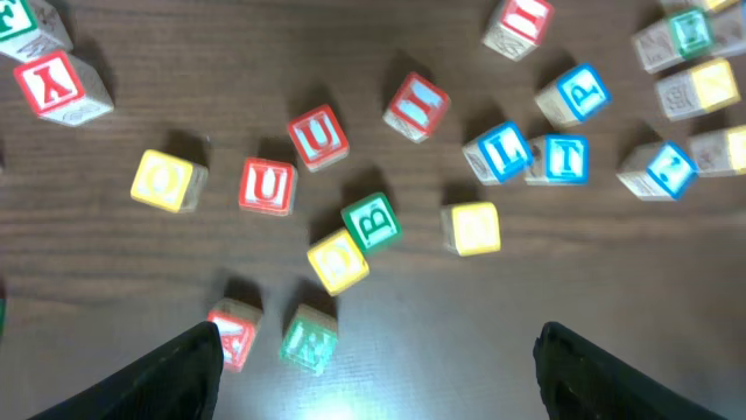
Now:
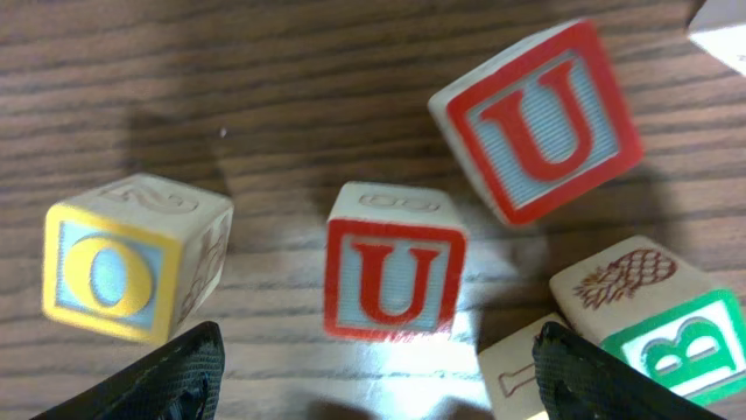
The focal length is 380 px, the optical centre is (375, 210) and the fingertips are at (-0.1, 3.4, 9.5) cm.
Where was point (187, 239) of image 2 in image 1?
[194, 167]
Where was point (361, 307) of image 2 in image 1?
[254, 193]
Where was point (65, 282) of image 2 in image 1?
[143, 182]
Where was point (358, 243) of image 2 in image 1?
[255, 167]
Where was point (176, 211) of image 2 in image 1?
[188, 163]
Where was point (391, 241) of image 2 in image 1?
[266, 166]
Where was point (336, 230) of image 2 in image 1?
[248, 162]
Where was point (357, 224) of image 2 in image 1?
[255, 159]
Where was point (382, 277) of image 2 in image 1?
[263, 181]
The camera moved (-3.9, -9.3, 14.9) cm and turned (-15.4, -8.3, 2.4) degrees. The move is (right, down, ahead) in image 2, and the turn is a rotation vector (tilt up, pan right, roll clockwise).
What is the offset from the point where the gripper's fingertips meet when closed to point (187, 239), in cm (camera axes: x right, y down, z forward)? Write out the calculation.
Same point in image 1: (194, 167)
Lens distortion: small
With the camera's turn undone = (194, 167) rotated by (15.4, 8.3, -2.4) degrees = (245, 70)
Parallax in y = 70 − 239 = -169 px
Pixels from centre = 70 − 210 = -140 px
Depth = (focal length × move down − pixels from centre × move ahead) ÷ parallax = (380 × (-9.3) − (-140) × 14.9) ÷ (-169) = (-3534 − (-2086)) ÷ (-169) = -1448 ÷ (-169) = 8.6 cm
Right of the camera = (x − centre x) × depth ÷ focal length = (187 − 375) × 8.6 ÷ 380 = -4.3 cm
Down from the camera = (y − centre y) × depth ÷ focal length = (239 − 210) × 8.6 ÷ 380 = 0.7 cm
Offset = (right, down, depth) − fingertips = (-4.3, 0.7, 8.6) − (-0.1, 3.4, 9.5) = (-4.2, -2.7, -0.9) cm
Between the fingers? no
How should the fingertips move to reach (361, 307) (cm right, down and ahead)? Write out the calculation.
Same point in image 1: (254, 193)
Lens distortion: small
With the camera's turn undone = (254, 193) rotated by (15.4, 8.3, -2.4) degrees = (306, 93)
Parallax in y = 93 − 307 = -214 px
Pixels from centre = 93 − 210 = -117 px
Depth = (focal length × move down − pixels from centre × move ahead) ÷ parallax = (380 × (-9.3) − (-117) × 14.9) ÷ (-214) = (-3534 − (-1743.3)) ÷ (-214) = -1790.7 ÷ (-214) = 8.4 cm
Right of the camera = (x − centre x) × depth ÷ focal length = (361 − 375) × 8.4 ÷ 380 = -0.3 cm
Down from the camera = (y − centre y) × depth ÷ focal length = (307 − 210) × 8.4 ÷ 380 = 2.1 cm
Offset = (right, down, depth) − fingertips = (-0.3, 2.1, 8.4) − (-0.1, 3.4, 9.5) = (-0.2, -1.3, -1.1) cm
Between the fingers? maybe
